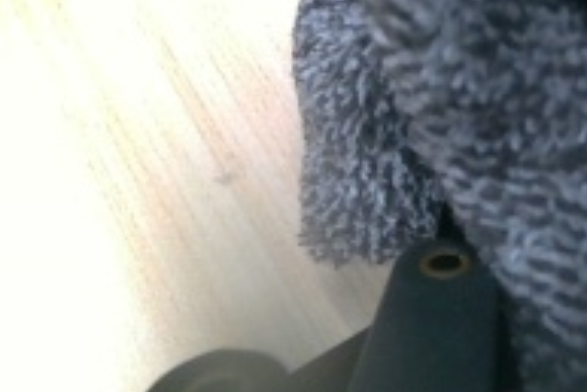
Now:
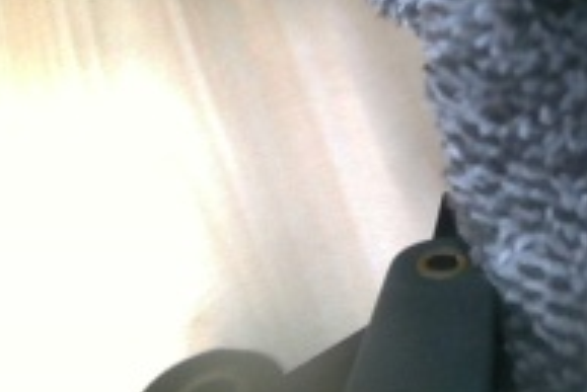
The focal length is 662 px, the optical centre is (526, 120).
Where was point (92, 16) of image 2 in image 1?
out of view
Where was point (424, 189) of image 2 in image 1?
[134, 307]
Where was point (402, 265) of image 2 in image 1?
on the gripper
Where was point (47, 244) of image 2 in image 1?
out of view
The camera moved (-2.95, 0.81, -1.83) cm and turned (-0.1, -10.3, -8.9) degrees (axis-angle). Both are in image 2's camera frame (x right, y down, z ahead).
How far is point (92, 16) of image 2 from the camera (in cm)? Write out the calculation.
Match in image 1: out of view, so can't triangulate
Depth by eye ≈ 17.4 cm
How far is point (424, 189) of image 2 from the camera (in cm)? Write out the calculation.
Match in image 1: (134, 307)
Lens distortion: small
Without the rotation = (134, 307) rotated by (0.1, 10.3, 8.9) degrees = (259, 241)
Parallax in x = 259 − 424 = -165 px
Pixels from centre = 259 − 526 = -267 px
Depth = (focal length × move right − pixels from centre × move ahead) / parallax = (662 × (-2.95) − (-267) × (-1.83)) / (-165) = (-1952.9 − 488.61) / (-165) = -2441.51 / (-165) = 14.8 cm
